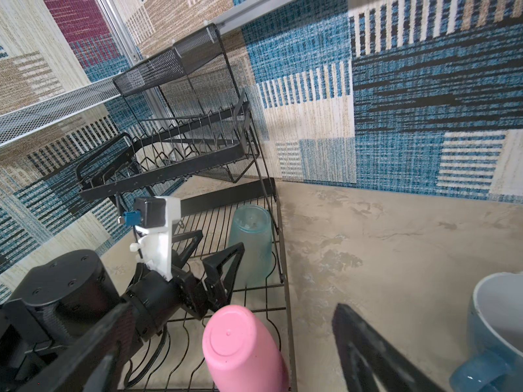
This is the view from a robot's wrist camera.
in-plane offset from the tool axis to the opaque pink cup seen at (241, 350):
right: 1 centimeter, down: 13 centimeters
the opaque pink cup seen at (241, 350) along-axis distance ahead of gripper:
6 centimeters
